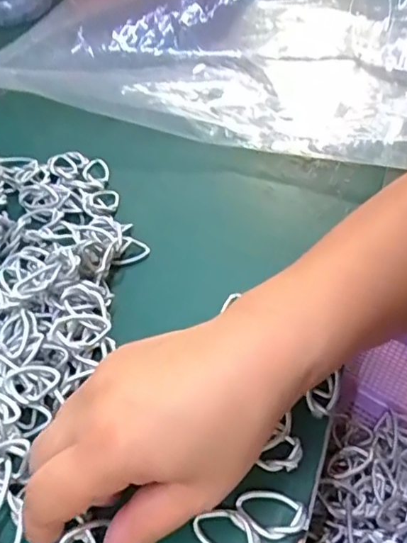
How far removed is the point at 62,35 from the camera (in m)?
0.52

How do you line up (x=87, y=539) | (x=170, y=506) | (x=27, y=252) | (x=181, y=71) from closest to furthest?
1. (x=170, y=506)
2. (x=87, y=539)
3. (x=27, y=252)
4. (x=181, y=71)

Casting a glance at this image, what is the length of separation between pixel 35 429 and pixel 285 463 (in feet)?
0.42

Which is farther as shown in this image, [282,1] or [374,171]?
[282,1]

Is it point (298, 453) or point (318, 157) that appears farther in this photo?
point (318, 157)

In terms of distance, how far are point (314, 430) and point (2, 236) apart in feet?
0.76

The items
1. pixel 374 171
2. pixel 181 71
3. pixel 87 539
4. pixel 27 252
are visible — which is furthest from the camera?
pixel 181 71

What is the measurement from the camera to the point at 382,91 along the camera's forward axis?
47.3 centimetres

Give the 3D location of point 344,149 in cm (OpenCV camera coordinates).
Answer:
(10.9, -9.4, 41.3)

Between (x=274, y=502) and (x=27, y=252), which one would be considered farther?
(x=27, y=252)

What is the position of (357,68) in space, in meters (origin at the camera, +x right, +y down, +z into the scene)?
(0.144, -0.191, 0.498)

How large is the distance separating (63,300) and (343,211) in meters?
0.21

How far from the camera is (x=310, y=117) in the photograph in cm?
43.6

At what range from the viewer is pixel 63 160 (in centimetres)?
41.6

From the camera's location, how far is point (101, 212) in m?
0.38

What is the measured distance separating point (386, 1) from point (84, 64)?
0.30 meters

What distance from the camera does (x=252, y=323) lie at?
240mm

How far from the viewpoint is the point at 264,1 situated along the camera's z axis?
1.825 ft

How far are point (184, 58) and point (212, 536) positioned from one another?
0.41 m

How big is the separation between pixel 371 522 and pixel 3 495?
20.6 cm

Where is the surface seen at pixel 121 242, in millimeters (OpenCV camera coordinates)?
(-53, -19, 357)

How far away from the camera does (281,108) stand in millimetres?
454

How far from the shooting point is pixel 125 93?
16.96 inches
